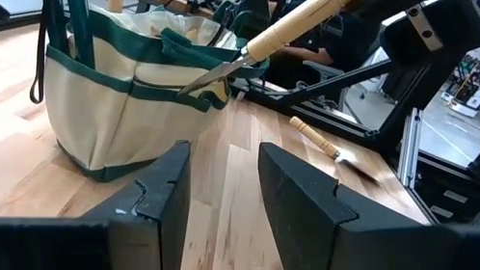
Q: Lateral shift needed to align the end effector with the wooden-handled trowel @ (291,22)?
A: Right: 53 mm
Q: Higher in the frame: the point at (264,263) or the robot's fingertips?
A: The robot's fingertips
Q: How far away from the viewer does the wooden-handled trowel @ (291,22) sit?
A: 208 mm
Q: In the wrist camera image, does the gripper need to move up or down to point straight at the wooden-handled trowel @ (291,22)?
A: Up
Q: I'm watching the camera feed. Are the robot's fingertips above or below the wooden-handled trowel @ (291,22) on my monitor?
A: Below
